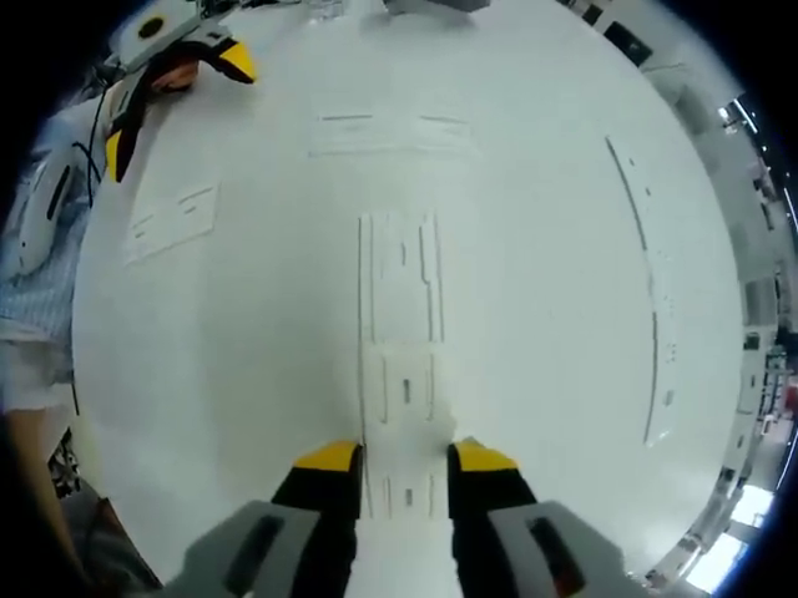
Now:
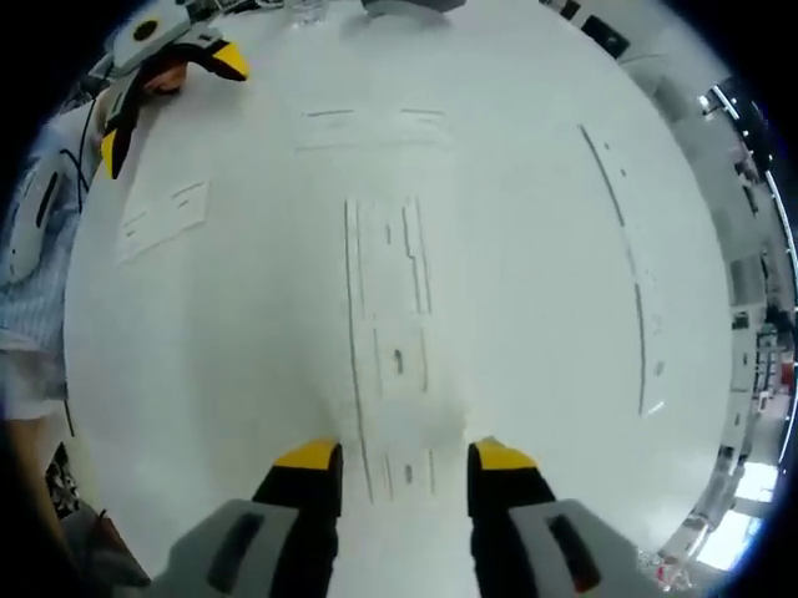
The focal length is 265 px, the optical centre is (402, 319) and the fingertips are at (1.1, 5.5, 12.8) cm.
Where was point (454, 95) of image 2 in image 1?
[477, 99]
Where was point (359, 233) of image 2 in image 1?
[373, 250]
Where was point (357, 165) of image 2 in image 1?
[373, 174]
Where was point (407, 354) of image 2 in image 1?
[415, 384]
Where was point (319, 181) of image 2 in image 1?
[333, 190]
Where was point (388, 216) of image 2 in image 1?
[404, 232]
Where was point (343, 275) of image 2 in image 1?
[355, 296]
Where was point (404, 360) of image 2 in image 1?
[412, 390]
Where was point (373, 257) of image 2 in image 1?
[386, 276]
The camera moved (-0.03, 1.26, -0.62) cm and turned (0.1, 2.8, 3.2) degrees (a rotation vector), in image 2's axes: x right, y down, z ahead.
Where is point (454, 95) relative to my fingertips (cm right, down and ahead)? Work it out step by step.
In image 1: (477, 99)
Lens distortion: too large to triangulate
Depth by eye ≈ 15.4 cm
Right of the camera ≈ 4.2 cm
Down from the camera ≈ -18.3 cm
Offset = (right, down, depth) − fingertips = (4.2, -18.3, 15.4) − (1.1, 5.5, 12.8) = (3.1, -23.8, 2.6) cm
Would the fingertips close on that exact spot? no
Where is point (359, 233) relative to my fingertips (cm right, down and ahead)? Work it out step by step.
In image 1: (373, 250)
Lens distortion: too large to triangulate
Depth by eye ≈ 13.4 cm
Right of the camera ≈ -2.3 cm
Down from the camera ≈ -4.6 cm
Offset = (right, down, depth) − fingertips = (-2.3, -4.6, 13.4) − (1.1, 5.5, 12.8) = (-3.4, -10.1, 0.6) cm
Would the fingertips close on that exact spot? no
